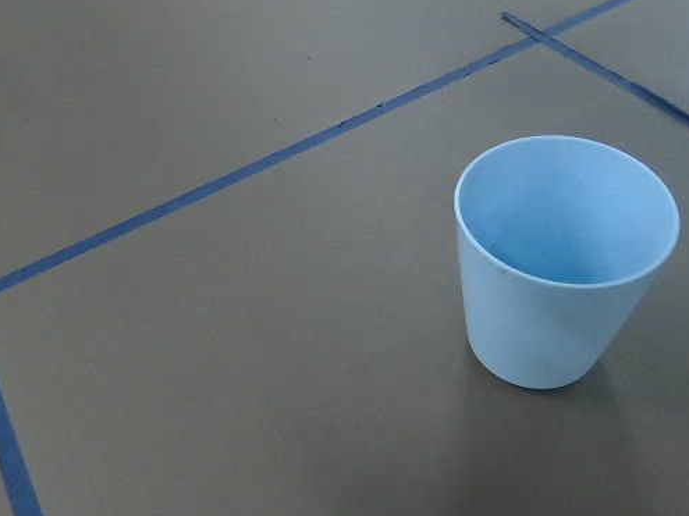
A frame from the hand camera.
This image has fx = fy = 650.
<question>Is the camera more than 20 cm away from pixel (400, 309)?</question>
<answer>Yes.</answer>
<question>Estimate the camera's range to pixel (277, 232). In cm, please. A rough figure will do.</question>
<answer>Roughly 35 cm.</answer>
<question>Could you estimate how far pixel (441, 231) is from the camera (cm)? A rough figure will do.</question>
<answer>Roughly 34 cm.</answer>
